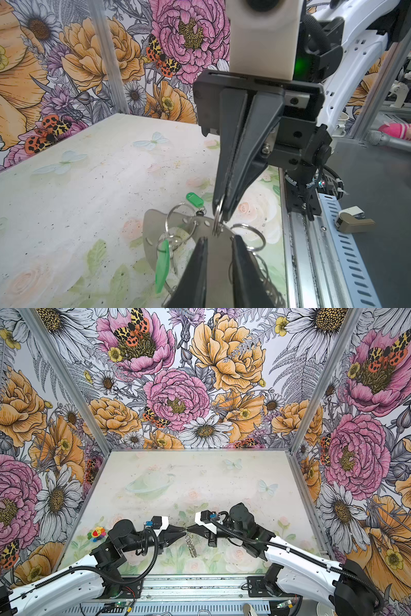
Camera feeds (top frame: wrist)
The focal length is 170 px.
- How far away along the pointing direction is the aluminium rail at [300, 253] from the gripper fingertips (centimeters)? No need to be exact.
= 13
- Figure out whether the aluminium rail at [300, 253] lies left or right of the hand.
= right
